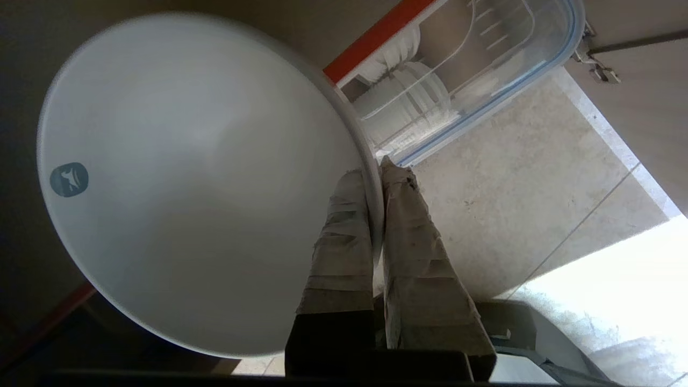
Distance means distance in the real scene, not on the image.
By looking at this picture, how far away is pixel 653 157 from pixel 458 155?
271 millimetres

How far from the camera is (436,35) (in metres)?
0.340

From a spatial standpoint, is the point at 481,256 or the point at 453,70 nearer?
the point at 453,70

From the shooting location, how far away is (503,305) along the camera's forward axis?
672mm

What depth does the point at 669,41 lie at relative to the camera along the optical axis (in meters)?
0.262

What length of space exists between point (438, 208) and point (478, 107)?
0.354m

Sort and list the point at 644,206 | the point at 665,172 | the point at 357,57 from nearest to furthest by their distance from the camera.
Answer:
1. the point at 357,57
2. the point at 665,172
3. the point at 644,206

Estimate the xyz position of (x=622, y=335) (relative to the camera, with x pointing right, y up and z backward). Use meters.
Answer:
(0.535, -0.267, -0.656)

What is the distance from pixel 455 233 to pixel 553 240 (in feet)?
0.572

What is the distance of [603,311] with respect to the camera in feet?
2.134

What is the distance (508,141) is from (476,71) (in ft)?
1.018

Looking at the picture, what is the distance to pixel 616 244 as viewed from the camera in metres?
0.604

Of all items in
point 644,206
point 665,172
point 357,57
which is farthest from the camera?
point 644,206

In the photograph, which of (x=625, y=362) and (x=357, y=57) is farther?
(x=625, y=362)

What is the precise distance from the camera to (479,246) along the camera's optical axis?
674 mm

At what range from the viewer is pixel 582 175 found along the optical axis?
23.03 inches

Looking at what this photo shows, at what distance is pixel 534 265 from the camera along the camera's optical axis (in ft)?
2.158

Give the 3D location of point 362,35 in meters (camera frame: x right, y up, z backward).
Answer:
(0.008, 0.076, -0.164)

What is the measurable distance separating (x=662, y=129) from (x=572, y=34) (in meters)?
0.197

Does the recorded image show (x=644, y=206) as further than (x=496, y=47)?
Yes

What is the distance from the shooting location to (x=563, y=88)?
553 mm

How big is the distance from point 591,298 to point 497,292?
16.5 cm

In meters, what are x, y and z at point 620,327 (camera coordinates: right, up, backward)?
(0.527, -0.251, -0.652)
